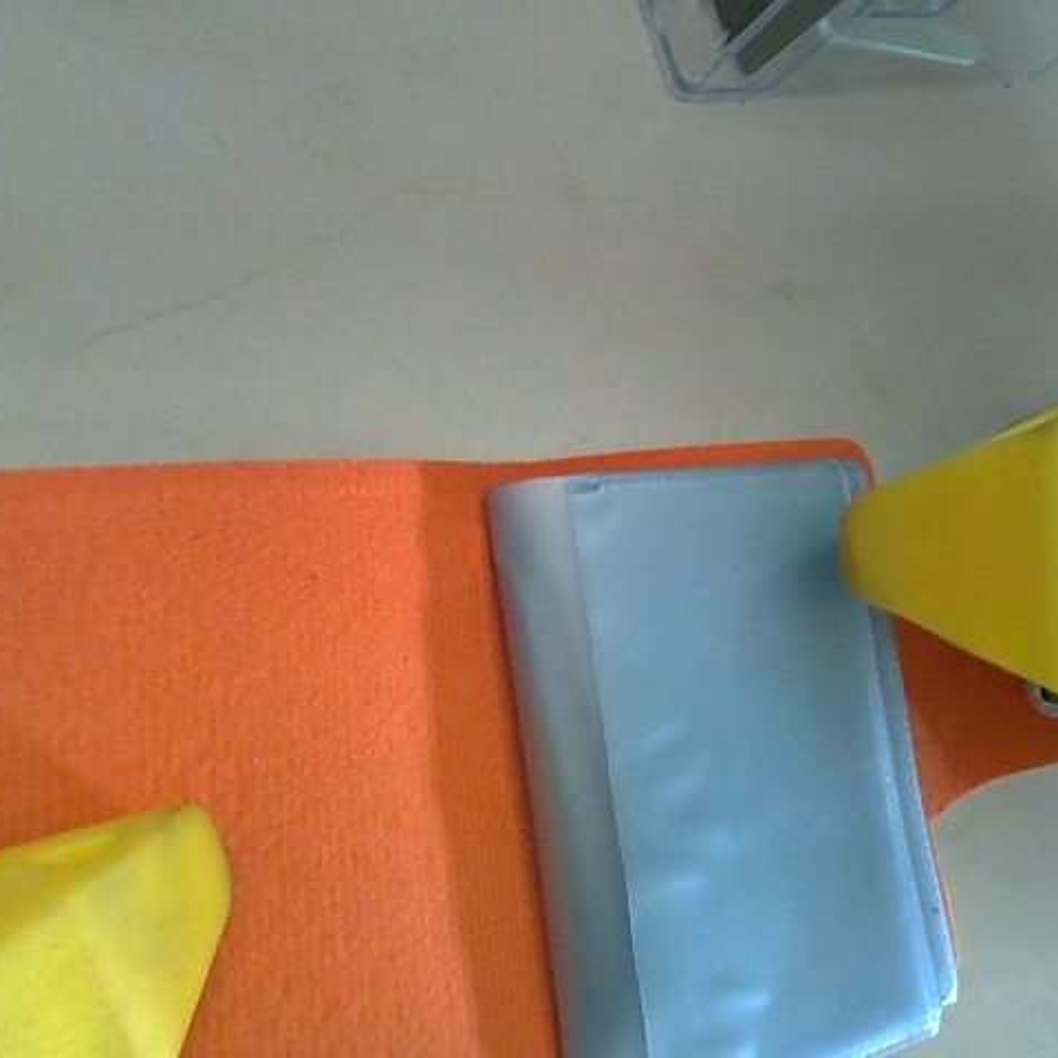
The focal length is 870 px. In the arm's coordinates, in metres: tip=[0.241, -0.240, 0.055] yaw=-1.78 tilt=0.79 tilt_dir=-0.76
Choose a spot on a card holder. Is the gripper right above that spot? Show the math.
Card holder: pixel (743, 893)
Spot straight below the gripper: (544, 816)
Error right in the picture ≈ 0.030 m
Error up in the picture ≈ -0.012 m
Picture right, in the arm's axes = (cos(yaw), sin(yaw)) = (cos(-1.78), sin(-1.78)) = (-0.208, -0.978)
Picture up, in the arm's axes = (-sin(yaw), cos(yaw)) = (0.978, -0.208)
Move = error right × picture right + error up × picture up = 0.030 × (-0.208, -0.978) + (-0.012) × (0.978, -0.208) = (-0.018, -0.027) m
Goal = tip + move = (0.241, -0.240) + (-0.018, -0.027) = (0.223, -0.267) m
Distance to move = √((-0.018)² + (-0.027)²) = 0.032 m
Lined up (within 0.02 m)? 0.032 ≥ 0.02, so no
